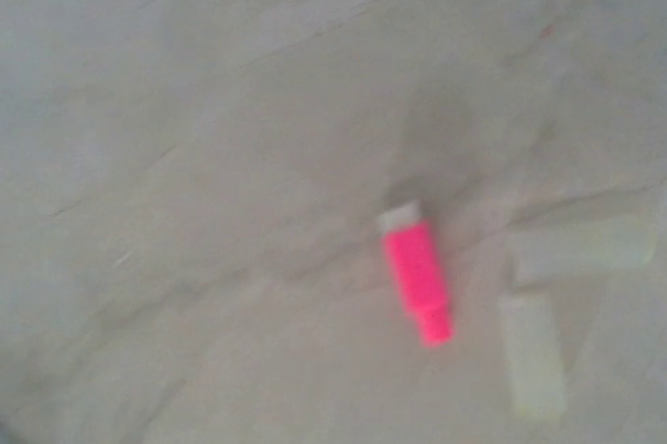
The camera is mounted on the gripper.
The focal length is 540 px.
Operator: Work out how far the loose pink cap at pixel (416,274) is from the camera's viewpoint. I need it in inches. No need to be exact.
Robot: The loose pink cap at pixel (416,274) sits about 6 inches away.
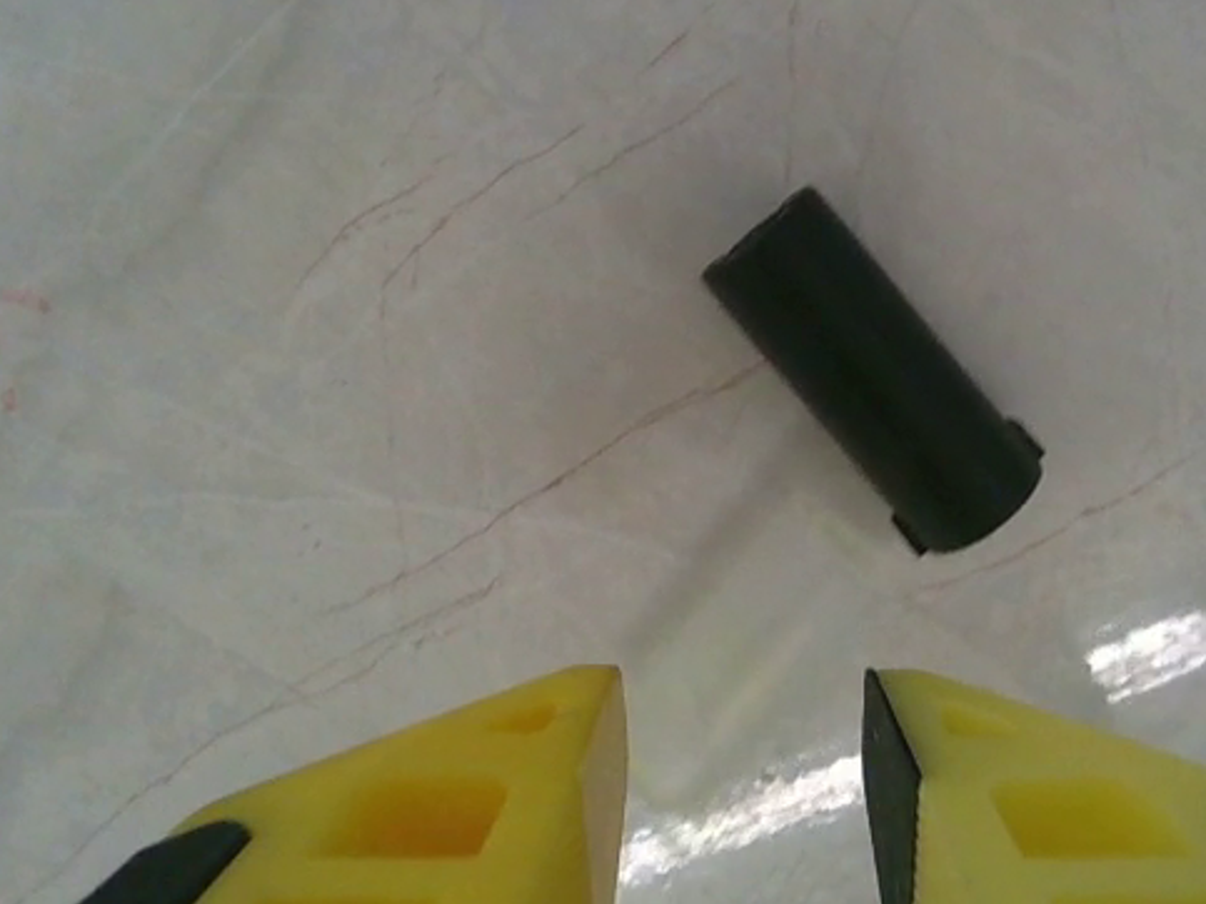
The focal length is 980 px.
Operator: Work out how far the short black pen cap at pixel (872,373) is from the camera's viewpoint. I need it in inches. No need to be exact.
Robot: The short black pen cap at pixel (872,373) sits about 4 inches away.
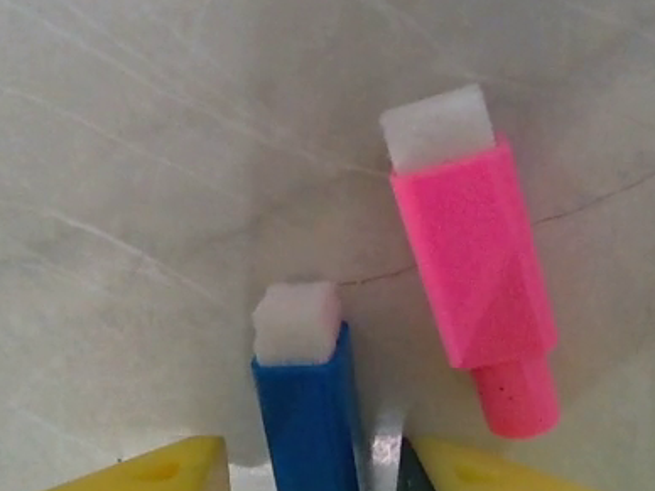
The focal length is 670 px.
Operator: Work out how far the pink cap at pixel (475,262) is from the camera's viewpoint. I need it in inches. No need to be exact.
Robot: The pink cap at pixel (475,262) sits about 3 inches away.
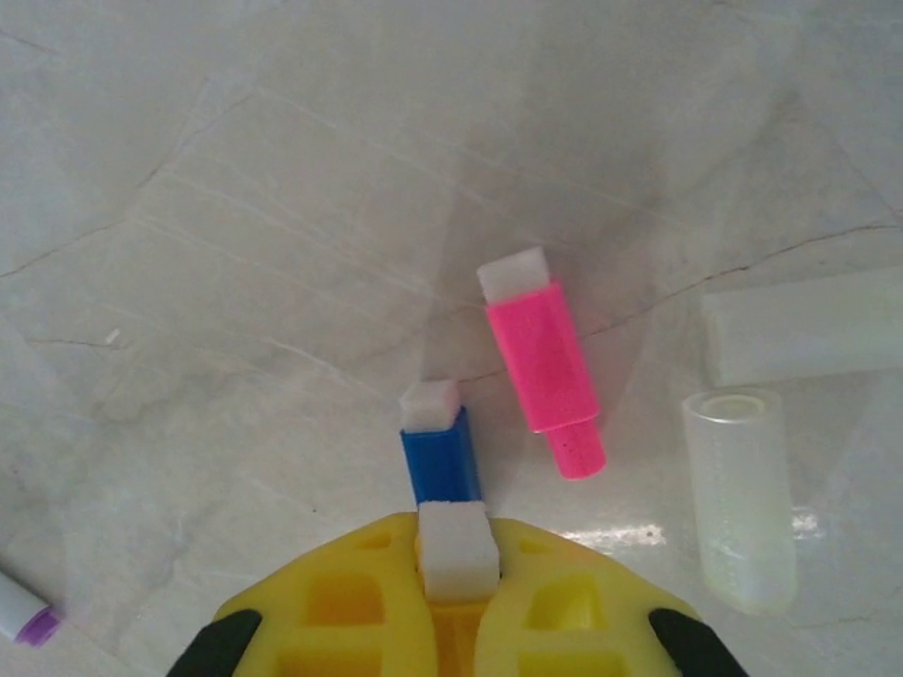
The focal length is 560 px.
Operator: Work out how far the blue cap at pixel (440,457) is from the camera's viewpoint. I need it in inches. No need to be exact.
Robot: The blue cap at pixel (440,457) sits about 4 inches away.
